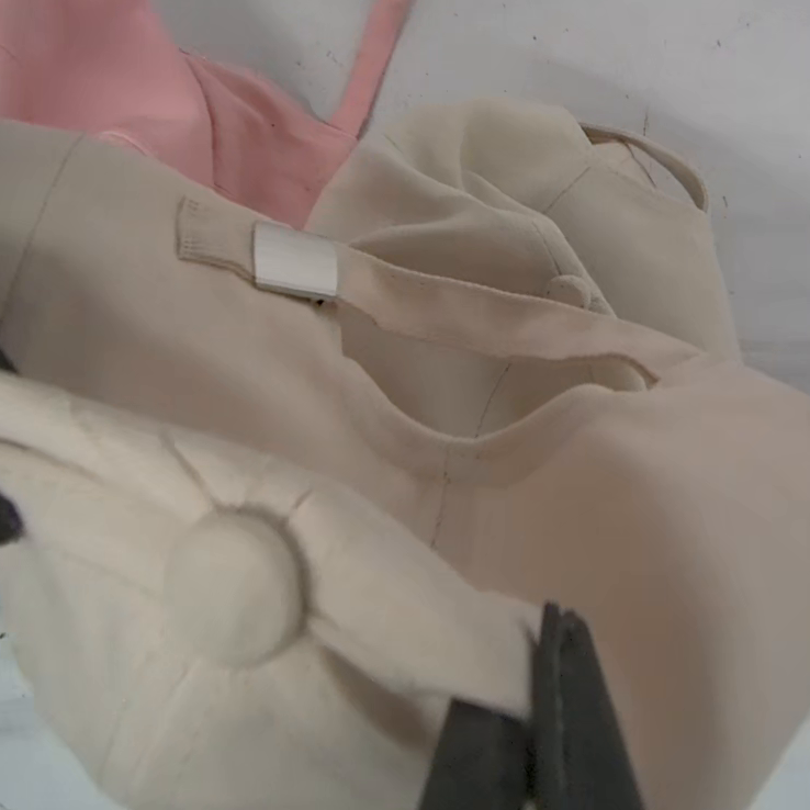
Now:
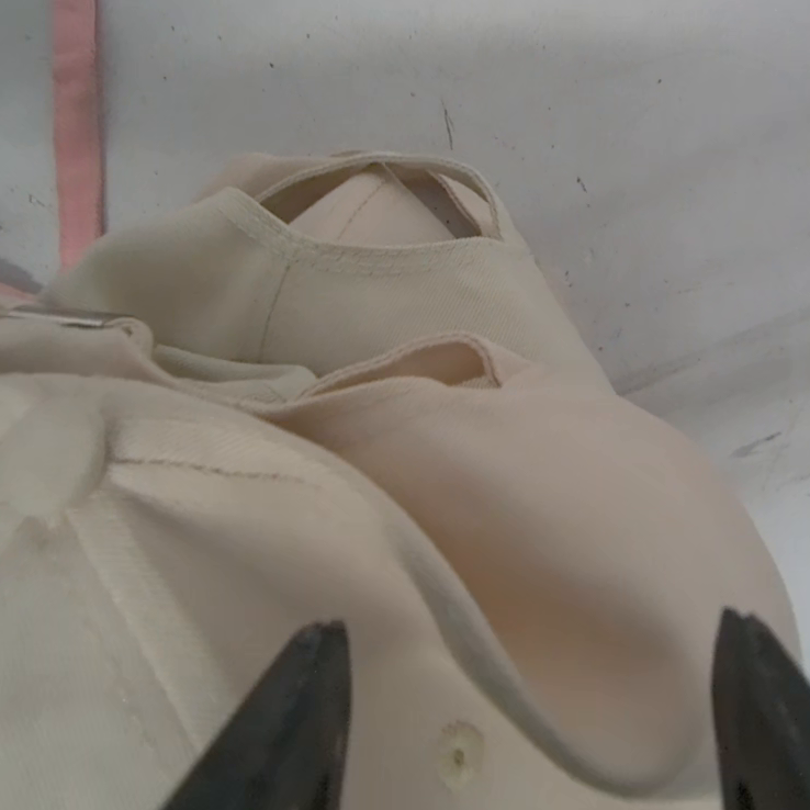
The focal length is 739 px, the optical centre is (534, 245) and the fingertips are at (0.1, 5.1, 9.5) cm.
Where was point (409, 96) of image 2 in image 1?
[624, 96]
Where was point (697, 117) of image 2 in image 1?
out of view
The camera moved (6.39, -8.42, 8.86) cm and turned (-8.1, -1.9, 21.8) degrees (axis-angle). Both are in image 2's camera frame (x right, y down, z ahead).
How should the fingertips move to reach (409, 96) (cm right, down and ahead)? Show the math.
In image 1: (624, 96)
Lens distortion: small
Without the rotation = (624, 96) rotated by (8.1, 1.9, -21.8) degrees = (568, -44)
Parallax in x = 568 - 409 = 159 px
Pixels from centre = 568 - 534 = 34 px
Depth = (focal length * move right - pixels from centre * move ahead) / parallax = (739 * 6.39 - 34 * 8.86) / 159 = (4722.21 - 301.24) / 159 = 4420.97 / 159 = 27.8 cm
Right of the camera ≈ -4.7 cm
Down from the camera ≈ -5.2 cm
Offset = (right, down, depth) - fingertips = (-4.7, -5.2, 27.8) - (0.1, 5.1, 9.5) = (-4.8, -10.3, 18.3) cm
If I closed now, would that point be between the fingertips? no
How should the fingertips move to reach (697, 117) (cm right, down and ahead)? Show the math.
In image 1: out of view, so can't triangulate
Estimated depth ≈ 25.8 cm
Right of the camera ≈ 5.7 cm
Down from the camera ≈ -4.2 cm
Offset = (right, down, depth) - fingertips = (5.7, -4.2, 25.8) - (0.1, 5.1, 9.5) = (5.6, -9.3, 16.3) cm
If I closed now, would that point be between the fingertips? no
